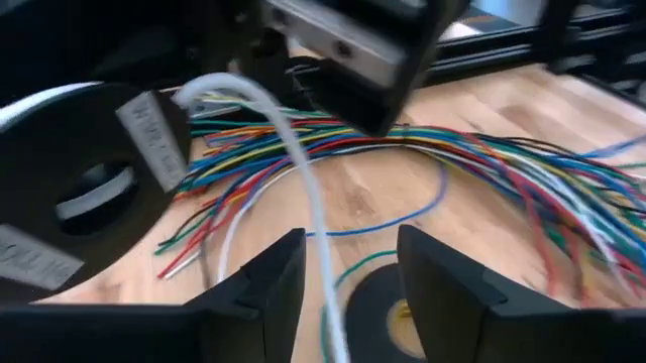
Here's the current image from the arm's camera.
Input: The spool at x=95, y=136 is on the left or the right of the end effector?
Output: Left.
